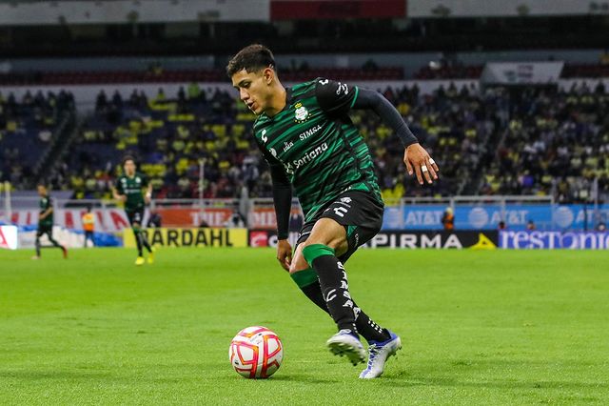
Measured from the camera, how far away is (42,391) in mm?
15320

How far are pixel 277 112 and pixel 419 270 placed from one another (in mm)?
37849

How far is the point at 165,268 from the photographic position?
5594cm

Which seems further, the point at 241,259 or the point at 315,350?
the point at 241,259

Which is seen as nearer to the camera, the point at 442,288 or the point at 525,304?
the point at 525,304

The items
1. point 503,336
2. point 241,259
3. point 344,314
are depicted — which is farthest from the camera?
point 241,259

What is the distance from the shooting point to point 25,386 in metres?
15.9

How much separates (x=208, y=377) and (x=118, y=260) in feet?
156

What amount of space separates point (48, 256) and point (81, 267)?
14311 mm

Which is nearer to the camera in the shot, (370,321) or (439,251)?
(370,321)

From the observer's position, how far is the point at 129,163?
187 feet

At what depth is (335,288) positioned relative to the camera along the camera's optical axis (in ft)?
51.5

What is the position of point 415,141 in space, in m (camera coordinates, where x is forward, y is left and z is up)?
(15.77, -0.79, 0.44)

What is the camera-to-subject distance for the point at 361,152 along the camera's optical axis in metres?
17.1

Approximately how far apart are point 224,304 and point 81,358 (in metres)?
15.0

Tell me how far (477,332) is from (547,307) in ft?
26.7

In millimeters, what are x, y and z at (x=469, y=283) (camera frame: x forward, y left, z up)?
(44750, -3325, -1619)

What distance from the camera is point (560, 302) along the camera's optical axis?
3512 centimetres

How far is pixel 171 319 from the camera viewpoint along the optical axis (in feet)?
96.8

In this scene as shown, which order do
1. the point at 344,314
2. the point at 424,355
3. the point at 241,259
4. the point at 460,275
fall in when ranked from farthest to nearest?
the point at 241,259 > the point at 460,275 > the point at 424,355 > the point at 344,314

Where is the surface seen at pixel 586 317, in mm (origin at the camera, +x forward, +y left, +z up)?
(29281, -3718, -1511)

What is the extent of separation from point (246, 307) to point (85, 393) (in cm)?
1875

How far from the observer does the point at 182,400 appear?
1412 centimetres
